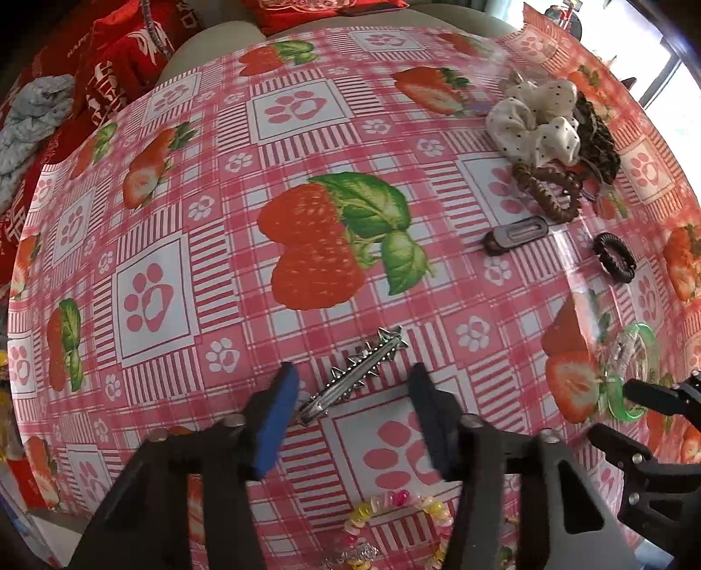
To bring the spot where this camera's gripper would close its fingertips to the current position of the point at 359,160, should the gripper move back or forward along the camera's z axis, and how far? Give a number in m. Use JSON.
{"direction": "forward", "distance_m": 0.025}

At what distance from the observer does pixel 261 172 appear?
15.4 cm

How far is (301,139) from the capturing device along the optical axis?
6.33 inches

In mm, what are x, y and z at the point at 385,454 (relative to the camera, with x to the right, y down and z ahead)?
(16, 76, 117)

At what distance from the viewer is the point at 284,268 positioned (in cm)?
13.9

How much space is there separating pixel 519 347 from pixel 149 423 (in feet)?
0.730

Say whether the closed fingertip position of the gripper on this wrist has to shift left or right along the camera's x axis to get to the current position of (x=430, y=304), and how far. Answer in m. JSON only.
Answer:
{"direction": "right", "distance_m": 0.039}

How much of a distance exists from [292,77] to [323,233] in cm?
17.7

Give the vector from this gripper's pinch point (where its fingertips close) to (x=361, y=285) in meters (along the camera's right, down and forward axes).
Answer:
(0.004, -0.042, 0.006)

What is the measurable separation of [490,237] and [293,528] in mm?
198

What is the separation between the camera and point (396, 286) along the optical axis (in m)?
0.137

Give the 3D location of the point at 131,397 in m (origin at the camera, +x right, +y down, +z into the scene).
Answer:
(-0.140, 0.062, 0.120)

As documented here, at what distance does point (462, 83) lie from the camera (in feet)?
0.603

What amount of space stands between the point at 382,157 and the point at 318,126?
0.054 metres

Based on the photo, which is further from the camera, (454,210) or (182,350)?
(454,210)

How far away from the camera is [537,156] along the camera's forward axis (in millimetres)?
145

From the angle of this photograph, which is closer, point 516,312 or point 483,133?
point 516,312

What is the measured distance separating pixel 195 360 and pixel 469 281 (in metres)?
0.155

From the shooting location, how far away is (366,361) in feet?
0.408

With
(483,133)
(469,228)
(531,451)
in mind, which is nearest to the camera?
(531,451)

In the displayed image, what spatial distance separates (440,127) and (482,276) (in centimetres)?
11.9

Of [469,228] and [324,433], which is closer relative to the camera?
[324,433]

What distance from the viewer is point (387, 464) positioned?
116 millimetres

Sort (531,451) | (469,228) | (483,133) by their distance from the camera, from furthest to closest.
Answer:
(483,133) > (469,228) > (531,451)

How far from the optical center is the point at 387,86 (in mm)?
178

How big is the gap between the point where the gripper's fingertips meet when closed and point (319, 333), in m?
0.025

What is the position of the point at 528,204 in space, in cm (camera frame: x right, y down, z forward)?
(12.0, -6.5, 15.0)
